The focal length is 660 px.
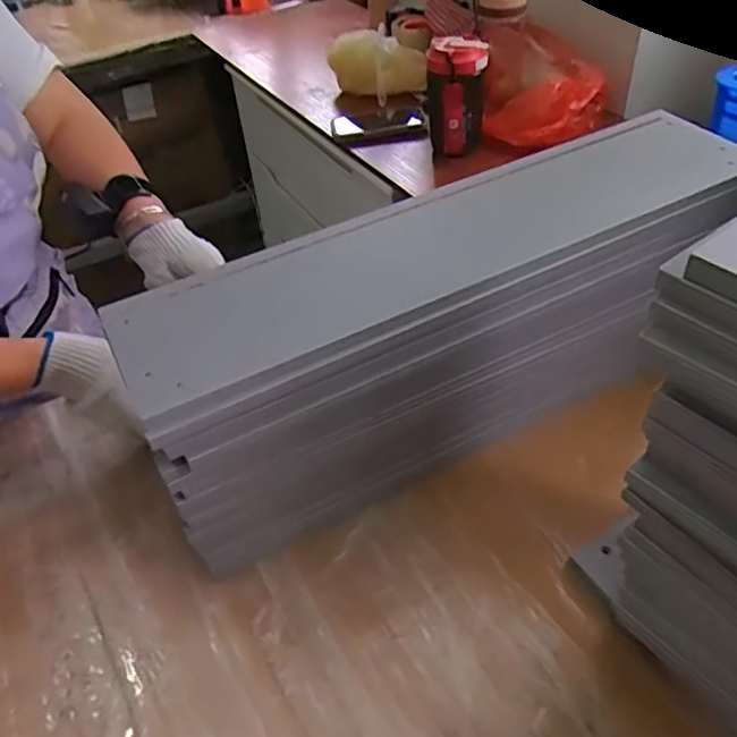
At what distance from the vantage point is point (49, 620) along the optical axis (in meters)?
0.56

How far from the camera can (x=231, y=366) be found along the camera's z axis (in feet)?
1.70

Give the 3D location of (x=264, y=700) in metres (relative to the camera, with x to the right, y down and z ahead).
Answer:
(-0.078, 0.250, 0.499)

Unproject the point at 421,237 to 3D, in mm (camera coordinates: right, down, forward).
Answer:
(46, -115, 581)

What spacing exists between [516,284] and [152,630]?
40.6cm

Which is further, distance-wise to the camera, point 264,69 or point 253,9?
point 253,9

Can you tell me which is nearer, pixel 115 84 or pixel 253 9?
pixel 115 84

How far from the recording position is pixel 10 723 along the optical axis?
1.651 feet

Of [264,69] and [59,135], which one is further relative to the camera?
[264,69]

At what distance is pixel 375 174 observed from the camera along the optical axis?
3.541ft

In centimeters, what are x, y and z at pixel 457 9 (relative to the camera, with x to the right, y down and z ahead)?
(16.6, -67.0, 123.7)

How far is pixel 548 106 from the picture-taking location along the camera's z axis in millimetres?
975

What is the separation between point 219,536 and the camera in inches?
21.34

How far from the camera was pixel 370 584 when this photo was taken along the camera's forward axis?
0.56 metres

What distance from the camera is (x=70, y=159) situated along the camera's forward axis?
0.76m

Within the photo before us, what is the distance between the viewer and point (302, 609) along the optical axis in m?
0.55

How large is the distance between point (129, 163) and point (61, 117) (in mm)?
114

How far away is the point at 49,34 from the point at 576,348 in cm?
214.9

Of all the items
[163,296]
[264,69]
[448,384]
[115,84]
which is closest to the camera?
[163,296]

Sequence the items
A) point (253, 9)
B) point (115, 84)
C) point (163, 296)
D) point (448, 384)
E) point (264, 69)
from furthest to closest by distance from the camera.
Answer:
point (253, 9) > point (115, 84) > point (264, 69) > point (448, 384) > point (163, 296)

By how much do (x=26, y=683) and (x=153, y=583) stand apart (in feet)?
0.38

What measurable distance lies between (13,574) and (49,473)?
0.382 feet

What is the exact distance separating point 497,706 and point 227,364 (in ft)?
1.06
